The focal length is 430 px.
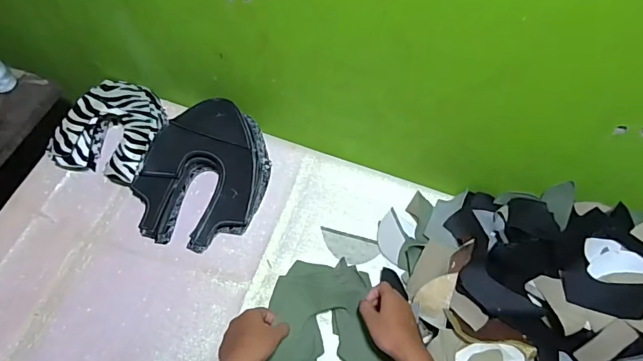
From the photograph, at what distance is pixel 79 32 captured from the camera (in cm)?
76.4

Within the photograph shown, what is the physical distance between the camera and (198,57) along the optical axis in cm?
70.9

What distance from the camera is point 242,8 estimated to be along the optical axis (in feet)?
1.904

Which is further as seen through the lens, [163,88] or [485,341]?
[163,88]

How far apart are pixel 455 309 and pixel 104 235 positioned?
1.868 ft

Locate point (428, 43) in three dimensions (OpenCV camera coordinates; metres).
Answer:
(0.130, -0.166, 0.528)

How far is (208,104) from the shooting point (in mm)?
724

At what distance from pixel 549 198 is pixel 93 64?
0.833m

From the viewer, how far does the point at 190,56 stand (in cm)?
71.5

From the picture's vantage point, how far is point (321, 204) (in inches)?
29.63

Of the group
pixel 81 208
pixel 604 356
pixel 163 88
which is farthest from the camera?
pixel 163 88

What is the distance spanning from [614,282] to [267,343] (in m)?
0.481

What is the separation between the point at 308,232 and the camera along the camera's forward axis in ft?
2.388

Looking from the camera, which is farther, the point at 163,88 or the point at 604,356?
the point at 163,88

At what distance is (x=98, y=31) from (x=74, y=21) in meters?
0.047

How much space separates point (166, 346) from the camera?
2.066ft

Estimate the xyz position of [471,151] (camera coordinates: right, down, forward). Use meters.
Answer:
(0.229, -0.044, 0.665)

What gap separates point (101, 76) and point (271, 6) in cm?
45.0

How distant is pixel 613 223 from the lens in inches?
25.37

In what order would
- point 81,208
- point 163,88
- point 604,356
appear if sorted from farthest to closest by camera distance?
point 163,88
point 81,208
point 604,356

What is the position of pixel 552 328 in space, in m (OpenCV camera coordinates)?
(0.339, 0.218, 0.637)

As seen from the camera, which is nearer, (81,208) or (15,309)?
(15,309)

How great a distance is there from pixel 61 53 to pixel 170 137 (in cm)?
32.1
